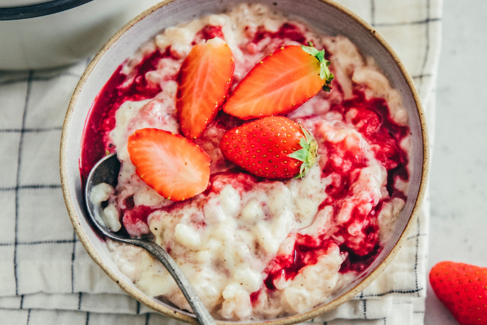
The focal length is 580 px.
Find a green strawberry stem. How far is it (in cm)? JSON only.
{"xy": [305, 153], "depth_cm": 22.9}
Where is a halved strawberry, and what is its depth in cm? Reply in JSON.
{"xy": [280, 82], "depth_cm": 24.1}
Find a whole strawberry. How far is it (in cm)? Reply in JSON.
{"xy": [271, 148], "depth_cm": 23.0}
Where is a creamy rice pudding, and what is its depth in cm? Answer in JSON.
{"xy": [248, 209], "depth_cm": 23.1}
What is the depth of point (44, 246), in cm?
26.9
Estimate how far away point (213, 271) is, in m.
0.23
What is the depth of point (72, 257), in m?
0.27
